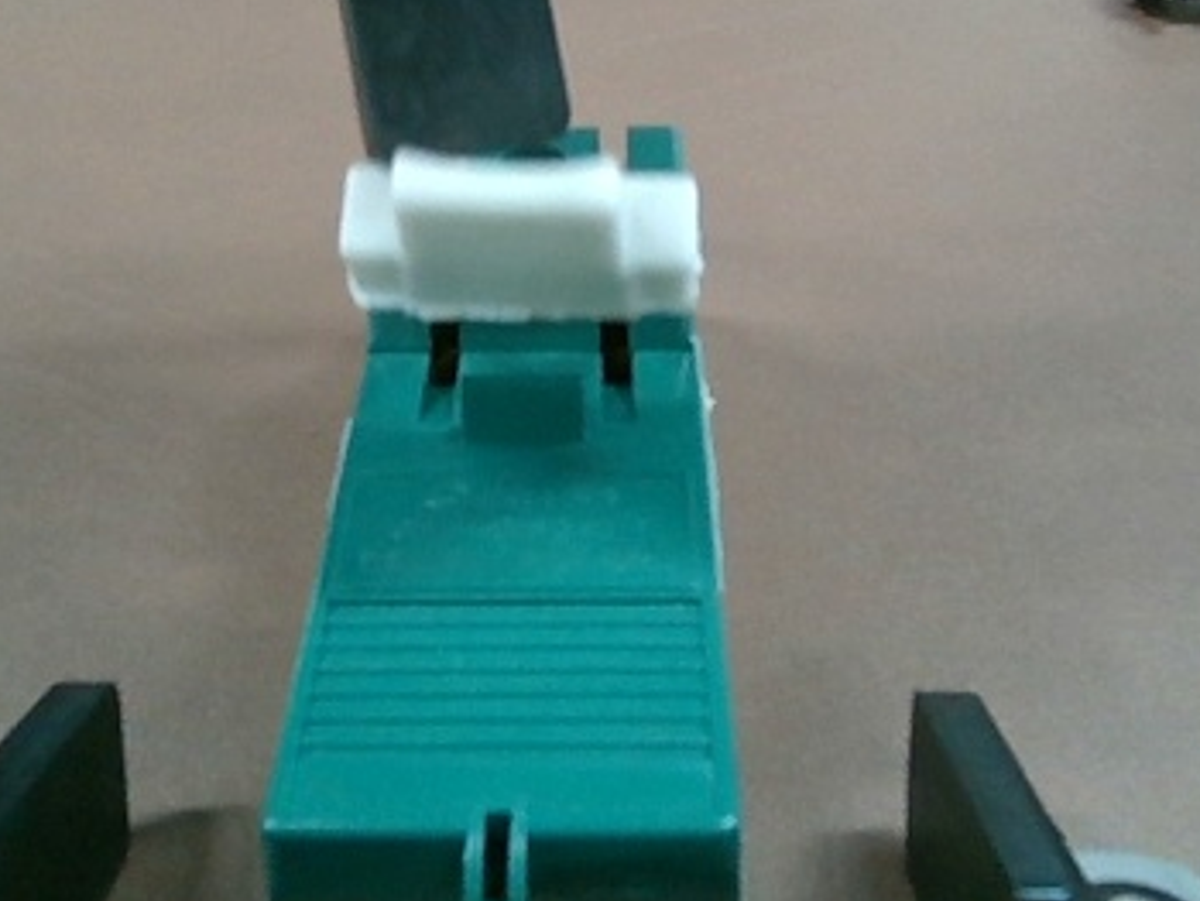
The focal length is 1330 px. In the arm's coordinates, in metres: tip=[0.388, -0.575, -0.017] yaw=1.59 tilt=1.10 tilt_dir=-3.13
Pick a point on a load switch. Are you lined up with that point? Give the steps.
Load switch: pixel (502, 697)
Spot straight below the gripper: (513, 770)
Offset right in the image ≈ 0.002 m
Offset up in the image ≈ -0.019 m (as if seen from straight overhead; perspective puts the point's pixel above the landing spot)
Image right, in the arm's axes = (cos(yaw), sin(yaw)) = (cos(1.59), sin(1.59)) = (-0.019, 1.000)
Image up, in the arm's axes = (-sin(yaw), cos(yaw)) = (-1.000, -0.019)
Move = offset right · image right + offset up · image up = 0.002 · (-0.019, 1.000) + (-0.019) · (-1.000, -0.019) = (0.019, 0.002) m
Goal = tip + move = (0.388, -0.575) + (0.019, 0.002) = (0.407, -0.573) m
Distance to move = √(0.019² + 0.002²) = 0.019 m
Lined up (within 0.02 m)? 0.019 < 0.02, so yes
